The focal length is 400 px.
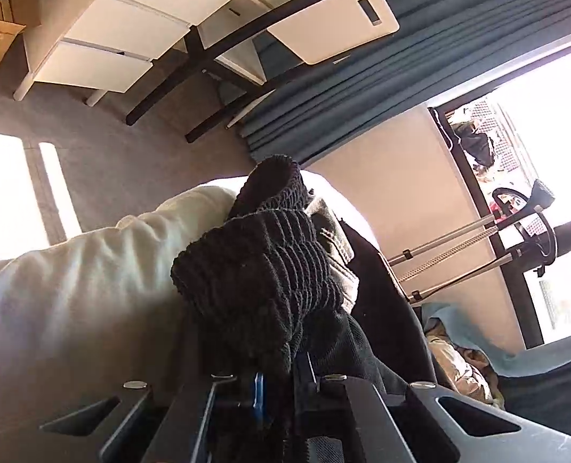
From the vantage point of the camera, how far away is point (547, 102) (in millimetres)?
1587

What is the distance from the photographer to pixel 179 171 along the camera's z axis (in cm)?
142.3

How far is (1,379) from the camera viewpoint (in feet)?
0.44

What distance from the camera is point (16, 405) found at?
0.13m

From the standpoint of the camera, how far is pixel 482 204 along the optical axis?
1.65 metres

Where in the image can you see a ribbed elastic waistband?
[266,273]

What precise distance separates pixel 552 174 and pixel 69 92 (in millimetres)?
2062

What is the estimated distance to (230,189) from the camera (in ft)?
1.37

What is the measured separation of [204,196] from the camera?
363mm

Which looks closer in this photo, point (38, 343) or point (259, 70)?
point (38, 343)

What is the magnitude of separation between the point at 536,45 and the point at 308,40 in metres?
1.06

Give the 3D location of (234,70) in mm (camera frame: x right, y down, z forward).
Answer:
(-167, -538, 1246)

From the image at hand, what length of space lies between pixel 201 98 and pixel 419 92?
3.224ft

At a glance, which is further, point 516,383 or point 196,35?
point 516,383

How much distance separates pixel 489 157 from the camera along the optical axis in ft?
5.89

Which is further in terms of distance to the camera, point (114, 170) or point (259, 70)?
point (259, 70)

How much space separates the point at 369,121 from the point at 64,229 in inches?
52.01

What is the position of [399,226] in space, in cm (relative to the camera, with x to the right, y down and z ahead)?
(51.6, -2.5, 176.3)
